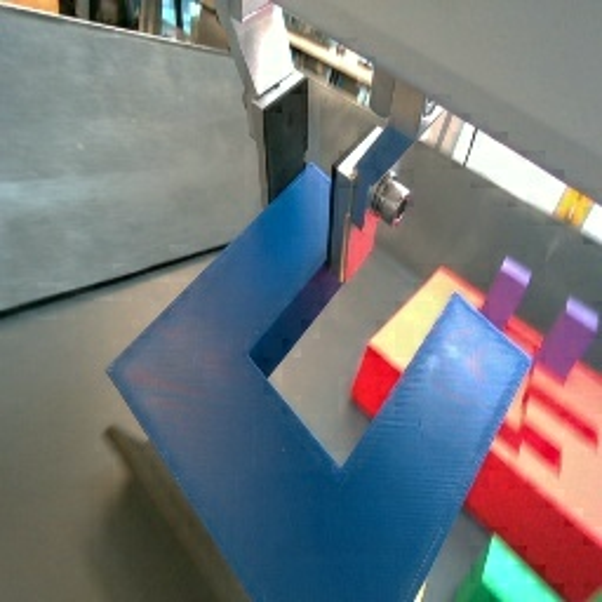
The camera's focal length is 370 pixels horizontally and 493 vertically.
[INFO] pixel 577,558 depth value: 27 centimetres.
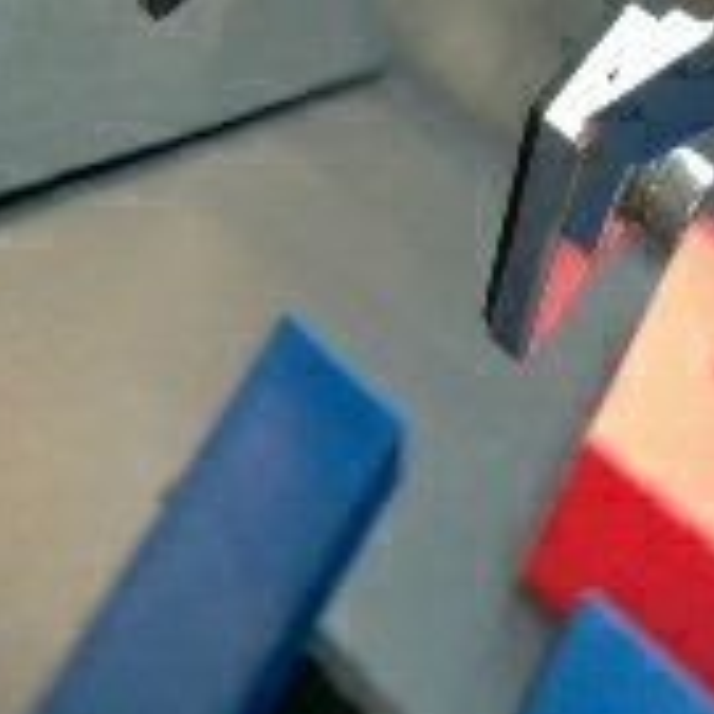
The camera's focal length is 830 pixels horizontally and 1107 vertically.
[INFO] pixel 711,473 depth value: 29 centimetres.
